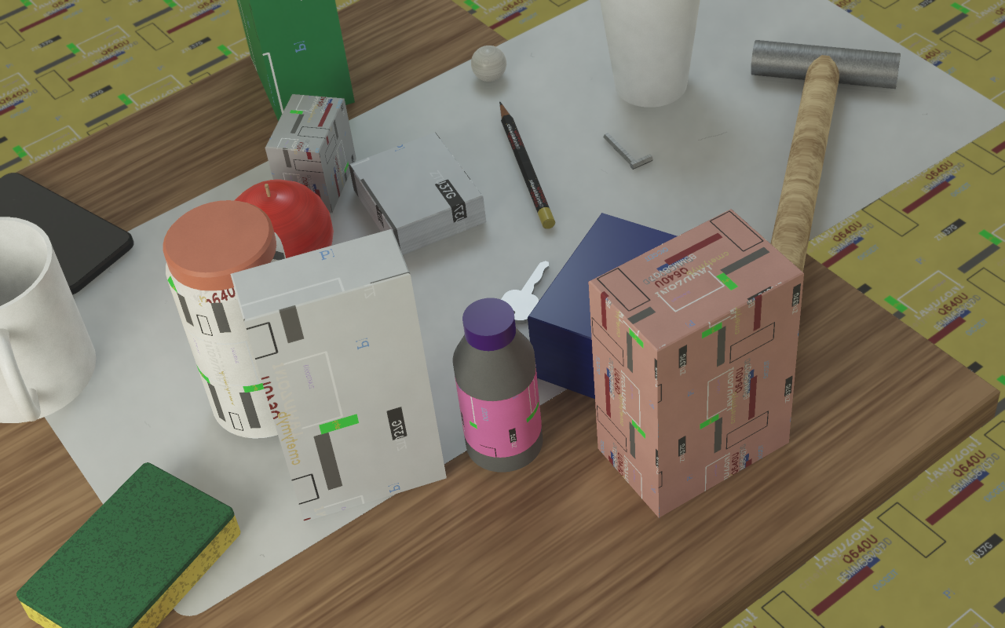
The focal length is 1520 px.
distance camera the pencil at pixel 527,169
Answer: 1.118 m
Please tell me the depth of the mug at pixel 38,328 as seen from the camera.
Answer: 0.957 m
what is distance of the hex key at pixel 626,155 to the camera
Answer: 1.127 m
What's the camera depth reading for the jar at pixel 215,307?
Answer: 0.879 m
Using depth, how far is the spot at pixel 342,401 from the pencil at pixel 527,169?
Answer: 0.319 m
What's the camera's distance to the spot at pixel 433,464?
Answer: 0.926 m
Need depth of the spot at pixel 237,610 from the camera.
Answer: 0.887 m
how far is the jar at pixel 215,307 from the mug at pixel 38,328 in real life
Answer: 0.149 m
